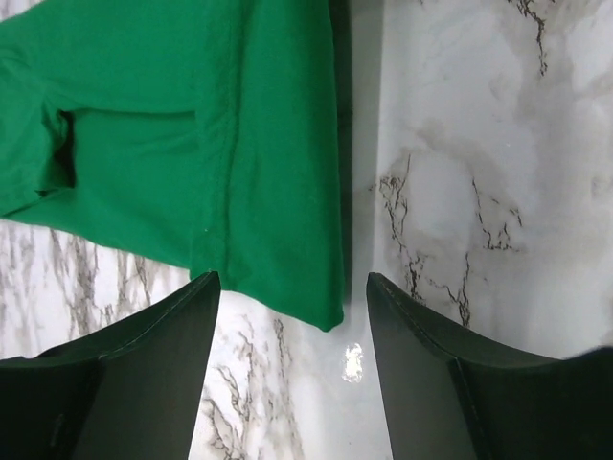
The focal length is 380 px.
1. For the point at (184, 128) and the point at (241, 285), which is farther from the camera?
The point at (184, 128)
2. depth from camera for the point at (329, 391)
Around 18 cm
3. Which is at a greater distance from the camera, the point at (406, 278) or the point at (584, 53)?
The point at (406, 278)
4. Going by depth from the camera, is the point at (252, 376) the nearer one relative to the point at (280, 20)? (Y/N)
N
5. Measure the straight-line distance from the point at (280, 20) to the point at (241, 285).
Around 12 cm
